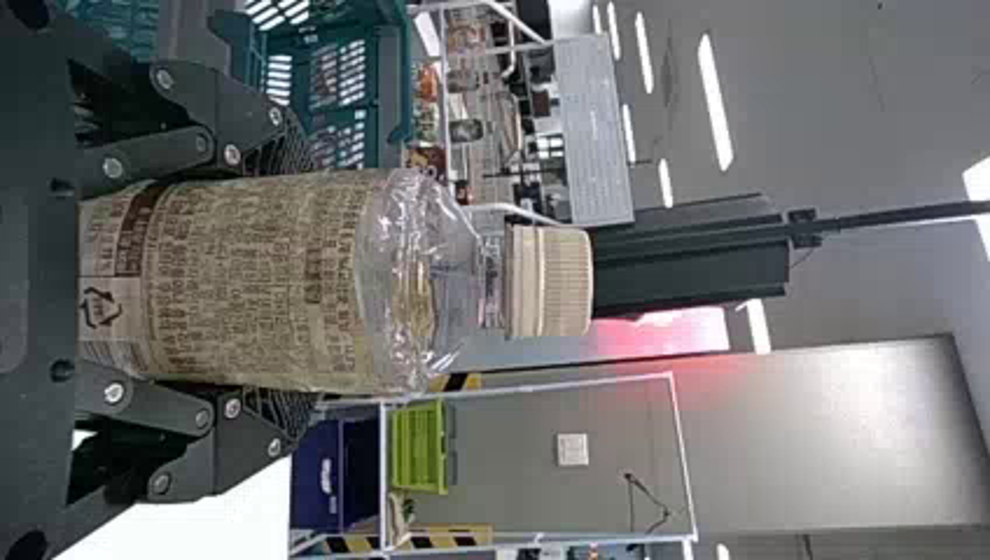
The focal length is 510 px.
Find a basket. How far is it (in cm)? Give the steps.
Location: (416, 423)
Opposite edges: (419, 404), (419, 491)
Size in pixels = 491 − 404 = 87 px
Real size ≈ 31.3 cm
Depth = focal length × real size / size in pixels = 510 × 31.3 / 87 = 183.5 cm
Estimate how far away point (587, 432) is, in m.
2.123
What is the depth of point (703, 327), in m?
2.164
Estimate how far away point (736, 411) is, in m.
2.072
